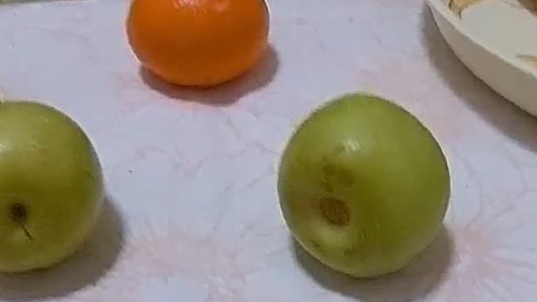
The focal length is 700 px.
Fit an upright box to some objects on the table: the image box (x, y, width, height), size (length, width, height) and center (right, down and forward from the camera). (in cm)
1. green apple: [277, 93, 173, 185], [4.2, 3.7, 4.7], [2.7, 1.7, 20.1] cm

